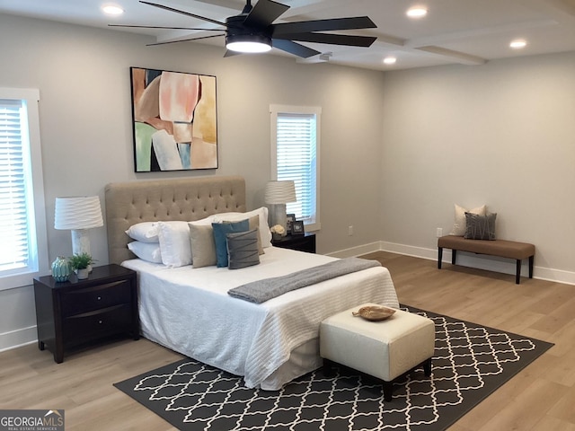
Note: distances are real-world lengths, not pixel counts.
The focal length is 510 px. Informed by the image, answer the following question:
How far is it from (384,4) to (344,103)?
3.15m

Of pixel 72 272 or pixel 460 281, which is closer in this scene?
pixel 72 272

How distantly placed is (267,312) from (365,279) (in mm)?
1067

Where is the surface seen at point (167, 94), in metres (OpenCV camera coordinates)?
(-1.12, -1.13, 4.79)

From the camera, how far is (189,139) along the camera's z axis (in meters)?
5.02

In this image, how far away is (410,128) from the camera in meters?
7.12

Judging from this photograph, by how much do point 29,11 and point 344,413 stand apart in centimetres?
358

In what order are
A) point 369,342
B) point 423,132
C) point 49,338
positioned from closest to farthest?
1. point 369,342
2. point 49,338
3. point 423,132

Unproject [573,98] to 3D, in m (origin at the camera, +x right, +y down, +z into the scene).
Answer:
(3.15, -1.29, 5.64)

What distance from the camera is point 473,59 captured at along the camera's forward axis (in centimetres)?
603

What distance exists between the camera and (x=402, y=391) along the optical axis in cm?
335

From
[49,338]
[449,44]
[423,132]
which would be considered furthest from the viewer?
[423,132]

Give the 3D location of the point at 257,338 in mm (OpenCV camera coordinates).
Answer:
(-196, 798, 3338)

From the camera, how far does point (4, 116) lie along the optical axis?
398 cm

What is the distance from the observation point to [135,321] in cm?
425

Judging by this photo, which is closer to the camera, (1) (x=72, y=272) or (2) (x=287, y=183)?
(1) (x=72, y=272)

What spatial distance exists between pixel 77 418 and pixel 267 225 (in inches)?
102

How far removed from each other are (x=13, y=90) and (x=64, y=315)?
1.76 m

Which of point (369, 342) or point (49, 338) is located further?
point (49, 338)

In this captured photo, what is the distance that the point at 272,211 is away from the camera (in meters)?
5.75

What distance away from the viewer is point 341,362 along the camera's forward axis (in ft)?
11.2

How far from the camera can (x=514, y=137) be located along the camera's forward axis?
6117 millimetres

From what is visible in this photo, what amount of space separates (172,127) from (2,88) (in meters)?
1.46
